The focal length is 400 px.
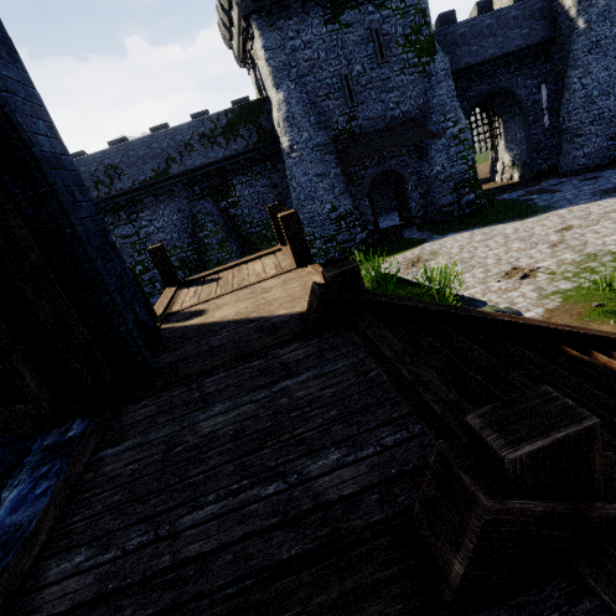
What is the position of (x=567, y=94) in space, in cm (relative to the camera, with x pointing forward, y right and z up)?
(2703, 1757, 1443)

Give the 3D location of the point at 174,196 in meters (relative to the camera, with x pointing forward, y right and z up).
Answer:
(26.14, -8.66, 7.20)

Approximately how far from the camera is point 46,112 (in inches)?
191

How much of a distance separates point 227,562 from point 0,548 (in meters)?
1.90

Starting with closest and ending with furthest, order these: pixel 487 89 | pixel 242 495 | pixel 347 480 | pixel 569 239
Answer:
pixel 347 480 → pixel 242 495 → pixel 569 239 → pixel 487 89

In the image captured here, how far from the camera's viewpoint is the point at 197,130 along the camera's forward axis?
25.0m

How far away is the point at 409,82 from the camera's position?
23.8 metres

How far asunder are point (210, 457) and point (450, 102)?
27.0m

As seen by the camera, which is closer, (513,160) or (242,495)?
(242,495)

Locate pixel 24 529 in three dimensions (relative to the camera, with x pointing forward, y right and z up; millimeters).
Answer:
(2873, -2062, -1615)

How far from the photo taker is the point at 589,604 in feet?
4.41

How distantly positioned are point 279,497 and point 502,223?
21365 mm

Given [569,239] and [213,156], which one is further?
[213,156]

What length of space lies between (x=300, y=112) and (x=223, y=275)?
1695 cm

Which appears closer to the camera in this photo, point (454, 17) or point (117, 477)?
point (117, 477)

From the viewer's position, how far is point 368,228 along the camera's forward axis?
84.4 feet

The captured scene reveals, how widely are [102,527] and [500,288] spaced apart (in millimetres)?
13303

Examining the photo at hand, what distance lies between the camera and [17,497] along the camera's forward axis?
10.6 feet

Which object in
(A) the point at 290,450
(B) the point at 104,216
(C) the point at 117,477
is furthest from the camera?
(B) the point at 104,216

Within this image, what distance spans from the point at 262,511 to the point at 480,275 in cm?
1427

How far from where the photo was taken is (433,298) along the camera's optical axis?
6.97 m

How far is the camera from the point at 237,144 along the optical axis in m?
25.6

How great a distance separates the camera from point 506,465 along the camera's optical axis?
1.37 meters
